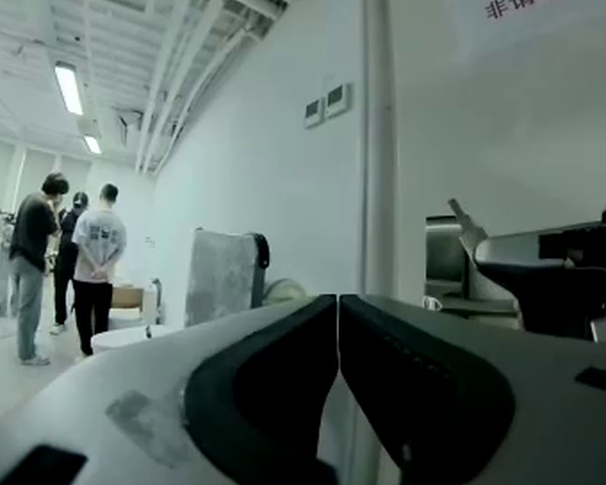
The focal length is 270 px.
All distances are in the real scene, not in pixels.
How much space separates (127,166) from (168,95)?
3170 millimetres

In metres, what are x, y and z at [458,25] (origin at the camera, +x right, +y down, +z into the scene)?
(0.287, -0.382, 0.336)

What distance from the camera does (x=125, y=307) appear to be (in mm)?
2798

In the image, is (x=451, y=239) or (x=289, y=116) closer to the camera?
(x=451, y=239)

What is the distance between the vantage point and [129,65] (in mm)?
1960

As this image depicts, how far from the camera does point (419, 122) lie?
0.43 meters

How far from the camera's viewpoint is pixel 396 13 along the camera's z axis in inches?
17.49

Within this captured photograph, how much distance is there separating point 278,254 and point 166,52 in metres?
1.56

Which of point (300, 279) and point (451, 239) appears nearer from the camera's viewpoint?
point (451, 239)

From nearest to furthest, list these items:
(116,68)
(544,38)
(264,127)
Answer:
(544,38) < (264,127) < (116,68)

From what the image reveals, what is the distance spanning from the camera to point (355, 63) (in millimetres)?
595

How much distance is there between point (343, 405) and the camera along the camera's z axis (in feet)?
1.97

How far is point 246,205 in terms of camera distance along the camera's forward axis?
110.8cm

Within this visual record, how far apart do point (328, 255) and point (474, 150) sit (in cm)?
41.5

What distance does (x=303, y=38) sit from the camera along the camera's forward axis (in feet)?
2.73

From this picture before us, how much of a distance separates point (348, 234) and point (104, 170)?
5.15 meters

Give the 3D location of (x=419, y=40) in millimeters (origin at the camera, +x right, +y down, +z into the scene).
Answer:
(234, -397, 406)

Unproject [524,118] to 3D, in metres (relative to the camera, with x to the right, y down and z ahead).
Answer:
(0.318, -0.159, 0.281)

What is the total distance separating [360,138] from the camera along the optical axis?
0.56 m

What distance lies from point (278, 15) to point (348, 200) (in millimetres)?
1144

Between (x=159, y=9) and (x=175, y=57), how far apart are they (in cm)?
36.5

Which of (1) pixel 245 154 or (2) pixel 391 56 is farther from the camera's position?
(1) pixel 245 154

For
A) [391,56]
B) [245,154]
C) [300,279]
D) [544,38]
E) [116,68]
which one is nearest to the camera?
[544,38]
